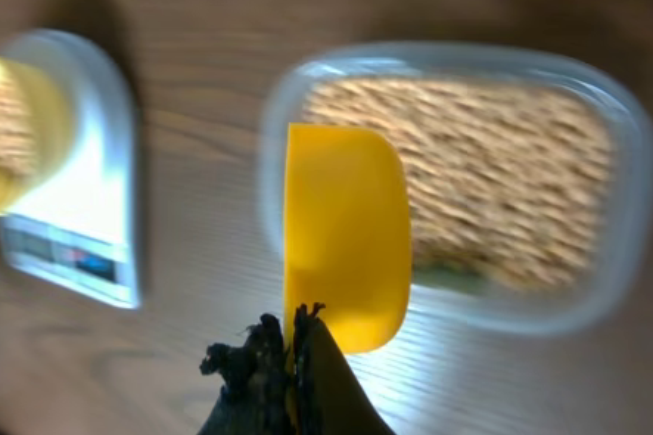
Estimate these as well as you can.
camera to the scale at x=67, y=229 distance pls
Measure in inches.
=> around 16.1 in
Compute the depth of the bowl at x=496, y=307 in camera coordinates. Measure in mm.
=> around 212 mm
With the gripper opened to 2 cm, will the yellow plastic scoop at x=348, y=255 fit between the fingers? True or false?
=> false
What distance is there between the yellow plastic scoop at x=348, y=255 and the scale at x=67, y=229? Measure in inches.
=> around 13.9 in
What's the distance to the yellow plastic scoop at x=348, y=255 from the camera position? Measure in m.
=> around 0.113 m
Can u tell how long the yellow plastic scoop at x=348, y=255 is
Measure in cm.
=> around 5.6 cm
